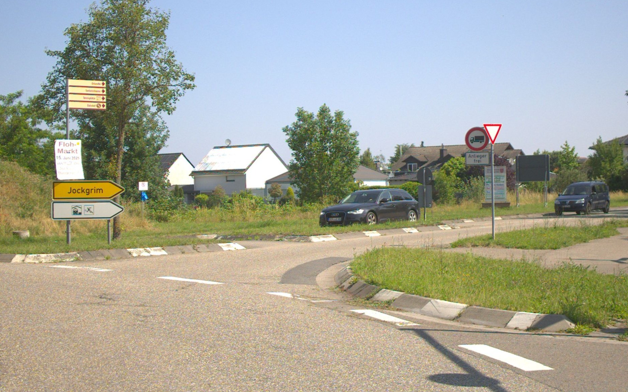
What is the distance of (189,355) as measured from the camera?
1008 cm

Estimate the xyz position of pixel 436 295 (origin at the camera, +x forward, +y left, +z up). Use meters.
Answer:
(13.80, -1.46, -1.18)

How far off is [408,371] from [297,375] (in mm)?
888

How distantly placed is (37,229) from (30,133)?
24.8m

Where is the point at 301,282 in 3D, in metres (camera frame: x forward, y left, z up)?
(17.93, 0.19, -1.34)

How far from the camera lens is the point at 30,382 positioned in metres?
8.77

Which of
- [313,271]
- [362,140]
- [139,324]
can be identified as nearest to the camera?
[139,324]

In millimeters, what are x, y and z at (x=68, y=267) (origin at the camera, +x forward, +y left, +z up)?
(20113, 4282, -1240)

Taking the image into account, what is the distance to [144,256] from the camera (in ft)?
76.1

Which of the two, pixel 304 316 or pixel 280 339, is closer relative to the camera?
pixel 280 339

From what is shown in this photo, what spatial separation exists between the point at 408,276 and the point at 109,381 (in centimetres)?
808

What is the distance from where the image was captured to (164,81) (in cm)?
2527

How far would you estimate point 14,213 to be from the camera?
38.5 meters

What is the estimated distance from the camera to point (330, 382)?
8.75 meters

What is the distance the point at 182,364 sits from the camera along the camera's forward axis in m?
9.53

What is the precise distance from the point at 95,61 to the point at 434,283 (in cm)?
1331

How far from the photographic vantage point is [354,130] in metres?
62.3

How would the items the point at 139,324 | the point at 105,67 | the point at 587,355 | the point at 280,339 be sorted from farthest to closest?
the point at 105,67 → the point at 139,324 → the point at 280,339 → the point at 587,355

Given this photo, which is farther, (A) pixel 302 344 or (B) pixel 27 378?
(A) pixel 302 344

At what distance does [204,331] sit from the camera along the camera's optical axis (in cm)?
1155

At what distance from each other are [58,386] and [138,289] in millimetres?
7465

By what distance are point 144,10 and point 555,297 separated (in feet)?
46.0
